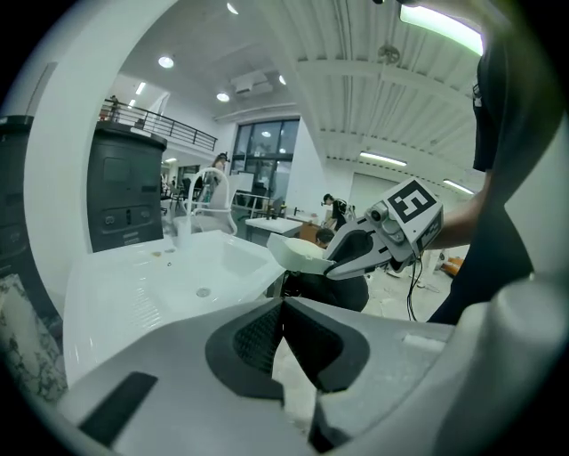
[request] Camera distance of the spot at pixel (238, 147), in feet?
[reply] 19.2
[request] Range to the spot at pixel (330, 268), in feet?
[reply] 0.7
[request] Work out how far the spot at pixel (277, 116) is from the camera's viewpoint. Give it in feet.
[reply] 15.3
